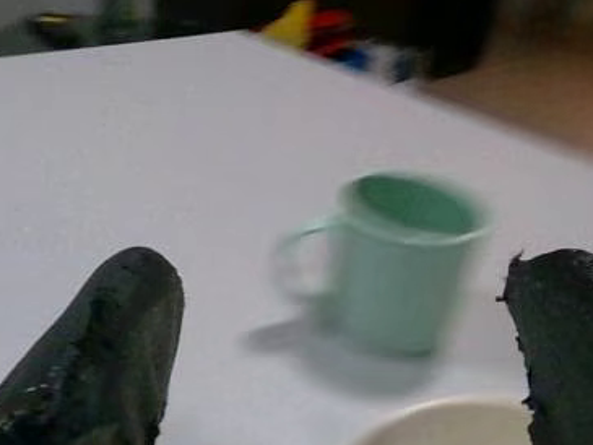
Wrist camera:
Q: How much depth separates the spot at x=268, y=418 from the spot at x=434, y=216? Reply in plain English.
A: With the spot at x=268, y=418 set to zero depth, the spot at x=434, y=216 sits at 80 millimeters.
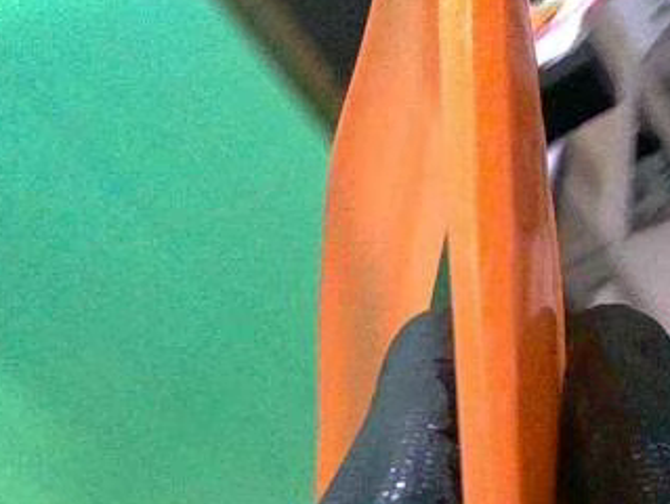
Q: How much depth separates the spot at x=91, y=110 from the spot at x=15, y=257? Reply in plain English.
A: With the spot at x=91, y=110 set to zero depth, the spot at x=15, y=257 sits at 62 millimeters.
